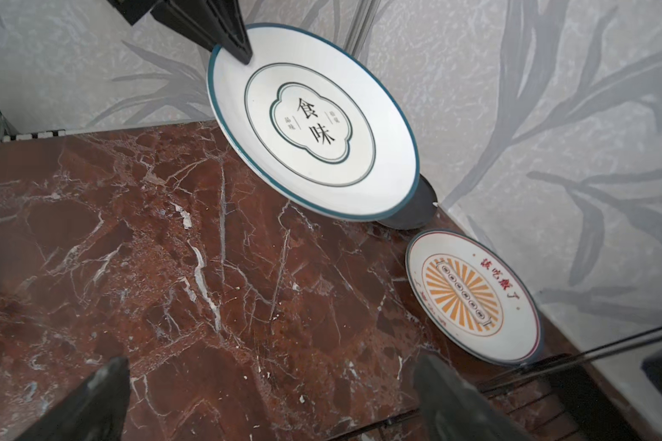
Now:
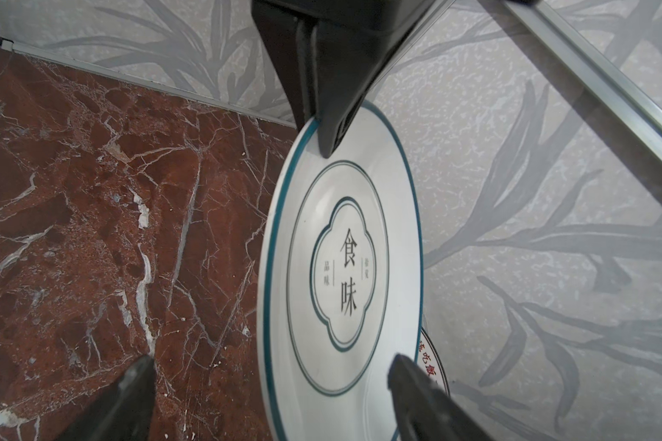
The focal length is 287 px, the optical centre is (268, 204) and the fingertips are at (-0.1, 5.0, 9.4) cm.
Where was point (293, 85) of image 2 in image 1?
[195, 36]
